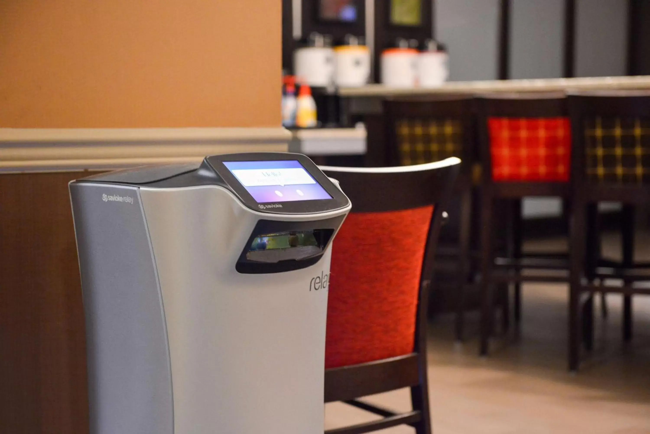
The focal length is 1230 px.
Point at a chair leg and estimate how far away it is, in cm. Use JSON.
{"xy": [575, 281], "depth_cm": 472.1}
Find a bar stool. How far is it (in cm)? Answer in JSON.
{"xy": [515, 177], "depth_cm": 491.4}
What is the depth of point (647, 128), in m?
4.495
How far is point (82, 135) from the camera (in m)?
2.868
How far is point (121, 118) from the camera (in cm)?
295.0
